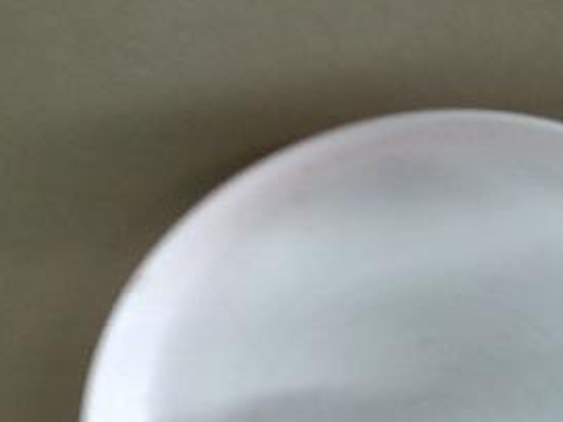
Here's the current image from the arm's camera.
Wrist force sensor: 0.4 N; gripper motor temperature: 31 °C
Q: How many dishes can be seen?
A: Just one.
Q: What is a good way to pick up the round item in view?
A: Grip it gently by its rim and keep it level.
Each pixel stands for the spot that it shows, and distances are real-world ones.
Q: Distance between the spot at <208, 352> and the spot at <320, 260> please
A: About 3.8 cm.
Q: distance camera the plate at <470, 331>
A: About 20.4 cm.
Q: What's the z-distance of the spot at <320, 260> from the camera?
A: About 20.2 cm.
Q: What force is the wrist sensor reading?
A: The wrist force sensor reads 0.4 N.
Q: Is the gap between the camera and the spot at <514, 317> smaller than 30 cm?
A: Yes.
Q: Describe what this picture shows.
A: A slightly blurry close-up shows part of a round white dish, which looks like a plate, on a plain brownish surface.
